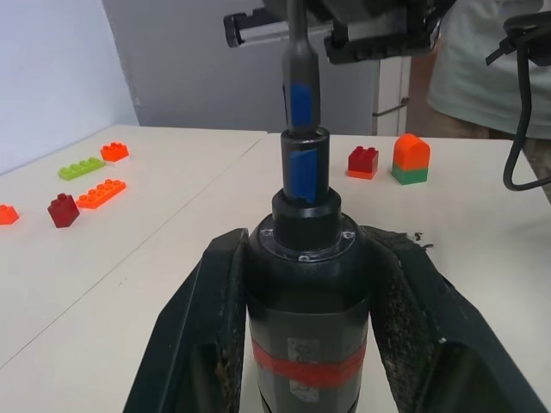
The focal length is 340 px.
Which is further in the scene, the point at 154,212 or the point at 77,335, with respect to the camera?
the point at 154,212

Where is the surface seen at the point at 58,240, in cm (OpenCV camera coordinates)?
(-24.9, 3.5, 38.3)

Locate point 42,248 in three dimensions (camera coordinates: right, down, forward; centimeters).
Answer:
(-25.9, 4.2, 37.2)

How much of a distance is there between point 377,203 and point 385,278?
324mm

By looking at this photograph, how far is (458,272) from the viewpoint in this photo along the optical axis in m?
0.28

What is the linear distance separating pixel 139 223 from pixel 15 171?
0.37 meters

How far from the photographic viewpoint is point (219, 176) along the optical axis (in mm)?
484

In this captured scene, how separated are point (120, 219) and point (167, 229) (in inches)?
2.87

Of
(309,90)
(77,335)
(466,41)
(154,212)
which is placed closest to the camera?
(309,90)

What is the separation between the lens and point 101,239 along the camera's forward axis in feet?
1.24

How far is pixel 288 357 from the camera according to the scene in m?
0.09

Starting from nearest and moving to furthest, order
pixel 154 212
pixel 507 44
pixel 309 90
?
pixel 309 90 → pixel 507 44 → pixel 154 212

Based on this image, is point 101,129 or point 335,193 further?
point 101,129

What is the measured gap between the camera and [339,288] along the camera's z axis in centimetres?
7.5

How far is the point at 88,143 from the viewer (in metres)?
0.70

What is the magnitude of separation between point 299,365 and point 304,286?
0.97 inches

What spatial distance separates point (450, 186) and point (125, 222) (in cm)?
38.7

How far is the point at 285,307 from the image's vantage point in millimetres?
78

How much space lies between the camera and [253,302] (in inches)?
3.27

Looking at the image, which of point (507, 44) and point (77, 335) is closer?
point (507, 44)

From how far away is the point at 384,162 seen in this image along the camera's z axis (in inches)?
18.55

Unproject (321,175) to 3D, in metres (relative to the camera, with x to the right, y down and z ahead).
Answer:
(0.010, -0.007, 0.075)

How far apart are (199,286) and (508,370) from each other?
0.06 m
